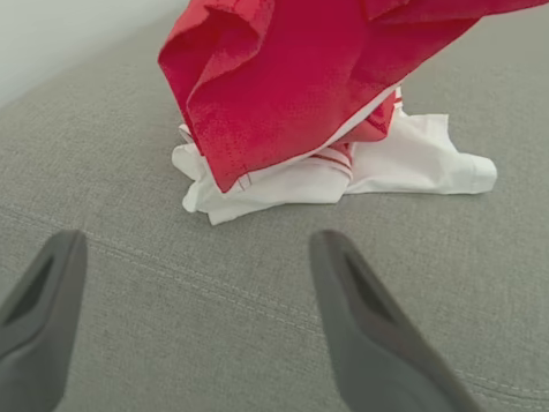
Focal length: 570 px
<question>The seat at (280, 322) — depth? Measure in mm. A rough figure will do. Say it as you would aloud.</question>
<answer>three hundred forty-five millimetres</answer>
<question>Check whether the distance from the camera to the spot at pixel (547, 84) is below 400 millimetres.</question>
<answer>no</answer>
<question>Depth to the spot at pixel (150, 286), please. Measure in mm. A rough figure will do. Say it as you would aloud.</question>
<answer>three hundred sixty-three millimetres</answer>
